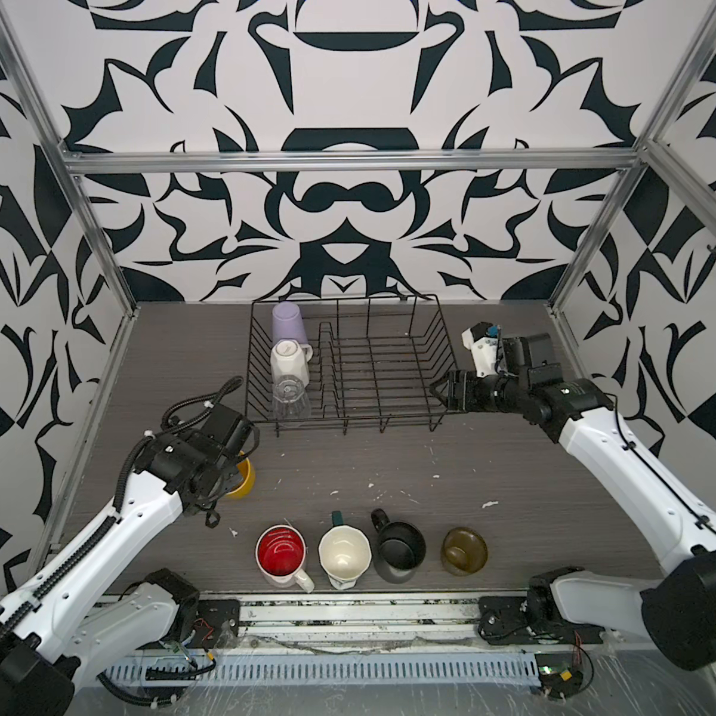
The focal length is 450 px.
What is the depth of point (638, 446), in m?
0.505
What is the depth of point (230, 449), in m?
0.620
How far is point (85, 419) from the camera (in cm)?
106.9
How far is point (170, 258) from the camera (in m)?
1.171
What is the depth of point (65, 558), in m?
0.441
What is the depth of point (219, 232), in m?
1.109
